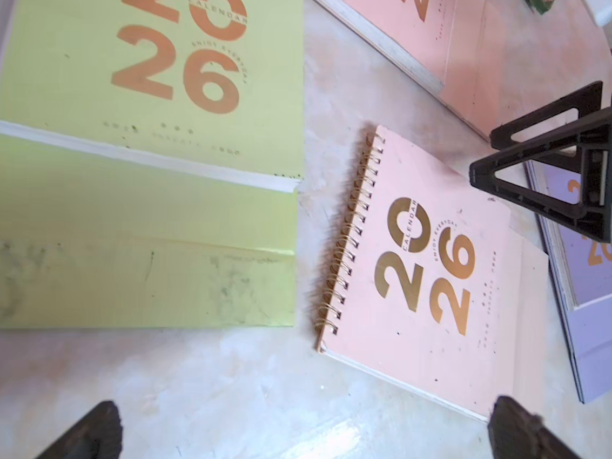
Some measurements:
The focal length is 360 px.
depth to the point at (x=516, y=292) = 31.0 cm
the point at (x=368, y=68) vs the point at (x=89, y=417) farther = The point at (x=368, y=68)
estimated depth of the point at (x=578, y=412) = 32.6 cm
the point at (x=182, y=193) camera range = 19.4 cm
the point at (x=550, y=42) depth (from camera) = 42.9 cm
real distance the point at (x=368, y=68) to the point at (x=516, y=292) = 21.2 cm
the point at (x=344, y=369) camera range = 22.2 cm
